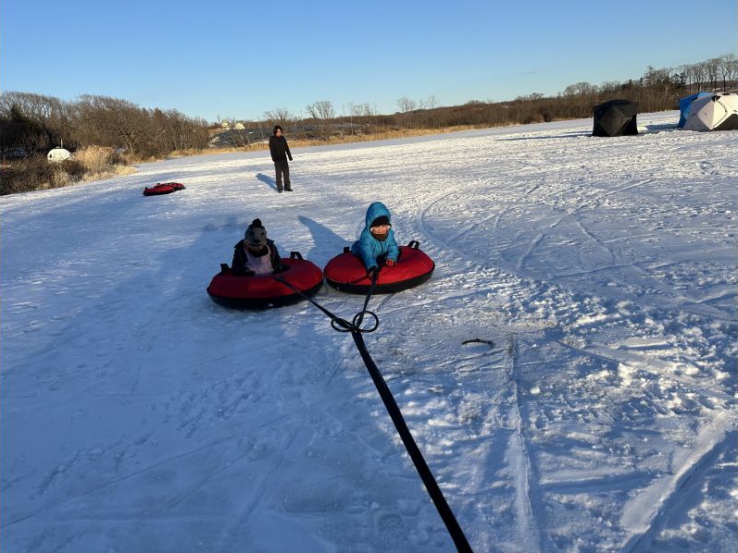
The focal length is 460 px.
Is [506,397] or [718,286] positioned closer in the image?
[506,397]

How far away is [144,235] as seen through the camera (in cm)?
897

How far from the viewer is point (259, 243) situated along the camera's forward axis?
4698mm

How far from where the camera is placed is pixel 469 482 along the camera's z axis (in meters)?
2.31

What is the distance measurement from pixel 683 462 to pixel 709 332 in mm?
1615

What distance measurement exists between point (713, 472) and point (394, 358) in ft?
6.66

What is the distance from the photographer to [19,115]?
110 feet

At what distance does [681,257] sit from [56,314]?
22.9 feet

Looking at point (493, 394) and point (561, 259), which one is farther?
point (561, 259)

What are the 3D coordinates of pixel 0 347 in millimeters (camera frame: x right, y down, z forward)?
(-3548, 683, 4379)

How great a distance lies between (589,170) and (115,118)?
41382 mm

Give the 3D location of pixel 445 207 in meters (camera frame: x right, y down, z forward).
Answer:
(1.53, -1.37, 9.05)

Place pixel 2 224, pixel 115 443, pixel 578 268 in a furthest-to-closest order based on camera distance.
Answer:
pixel 2 224
pixel 578 268
pixel 115 443

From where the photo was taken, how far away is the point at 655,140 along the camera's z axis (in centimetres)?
1668

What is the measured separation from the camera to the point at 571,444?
2505 mm

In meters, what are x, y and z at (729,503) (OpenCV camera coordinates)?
(1.64, 1.04, 2.08)

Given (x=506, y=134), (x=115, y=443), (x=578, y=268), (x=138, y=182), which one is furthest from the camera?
(x=506, y=134)

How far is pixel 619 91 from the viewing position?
52.0 meters

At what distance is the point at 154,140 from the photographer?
4211cm

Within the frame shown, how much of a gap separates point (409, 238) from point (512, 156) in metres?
10.5

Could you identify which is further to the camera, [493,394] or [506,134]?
[506,134]

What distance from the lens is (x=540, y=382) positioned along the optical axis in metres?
3.09

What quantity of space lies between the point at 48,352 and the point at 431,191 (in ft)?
27.8
